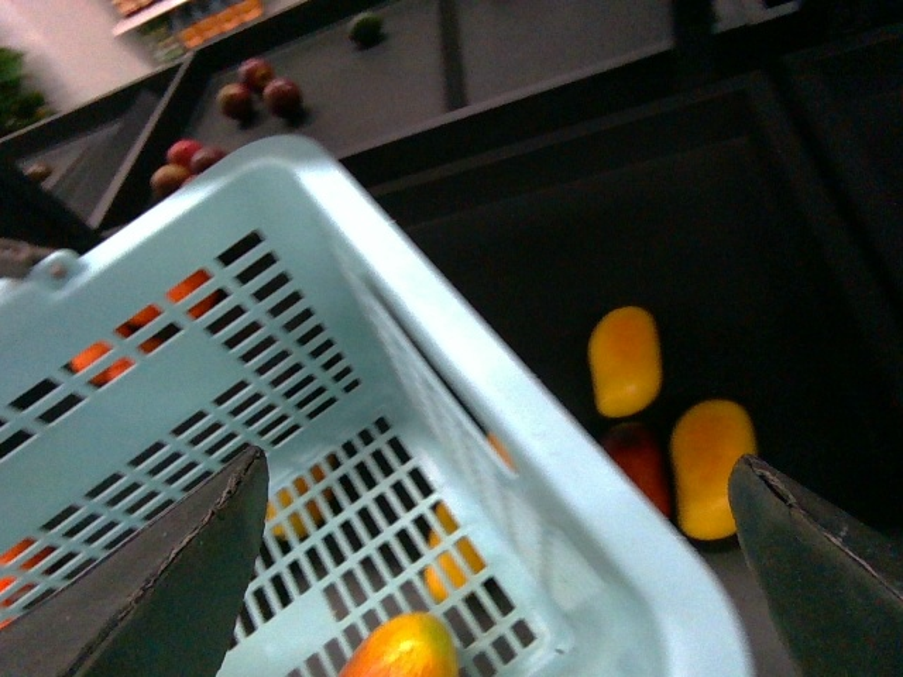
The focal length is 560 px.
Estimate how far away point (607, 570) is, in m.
0.154
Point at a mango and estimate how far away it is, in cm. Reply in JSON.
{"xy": [412, 645], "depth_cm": 30.3}
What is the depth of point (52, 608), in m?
0.062
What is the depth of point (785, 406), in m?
0.495
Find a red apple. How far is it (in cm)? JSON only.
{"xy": [179, 154], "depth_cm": 112.4}
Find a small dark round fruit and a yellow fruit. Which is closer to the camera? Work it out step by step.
Small dark round fruit: pixel (284, 99), depth ~ 114.4 cm
Yellow fruit: pixel (625, 353), depth ~ 53.6 cm
Comparison: 53.6 < 114.4
Answer: yellow fruit
